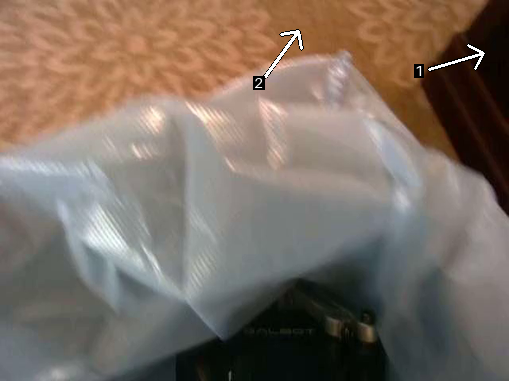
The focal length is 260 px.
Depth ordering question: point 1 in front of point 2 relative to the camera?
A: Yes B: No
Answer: A
